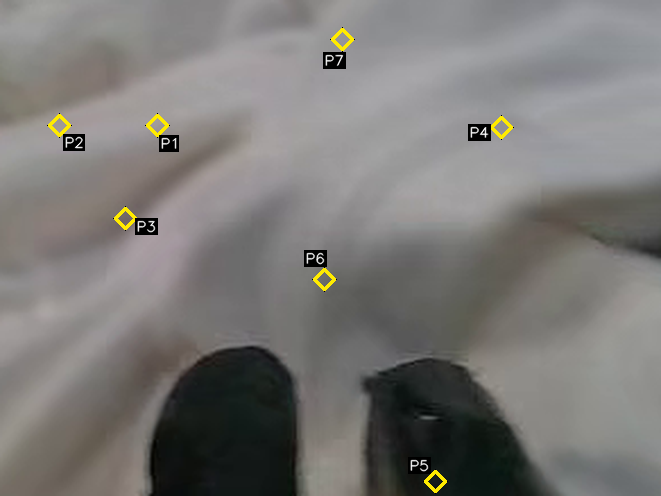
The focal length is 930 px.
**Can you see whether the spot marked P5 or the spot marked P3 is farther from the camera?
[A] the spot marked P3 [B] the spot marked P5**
[A]

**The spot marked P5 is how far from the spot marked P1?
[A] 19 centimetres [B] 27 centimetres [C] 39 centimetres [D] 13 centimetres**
[D]

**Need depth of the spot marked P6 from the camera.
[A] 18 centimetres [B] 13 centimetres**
[B]

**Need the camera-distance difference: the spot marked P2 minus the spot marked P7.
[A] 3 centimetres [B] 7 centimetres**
[A]

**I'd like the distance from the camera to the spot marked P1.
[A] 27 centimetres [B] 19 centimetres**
[B]

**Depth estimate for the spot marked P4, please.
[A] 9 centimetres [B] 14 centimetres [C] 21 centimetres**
[B]

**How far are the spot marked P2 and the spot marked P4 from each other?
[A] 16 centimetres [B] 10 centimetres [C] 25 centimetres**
[B]

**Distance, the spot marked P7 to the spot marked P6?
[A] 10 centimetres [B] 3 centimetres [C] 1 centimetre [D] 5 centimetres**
[D]

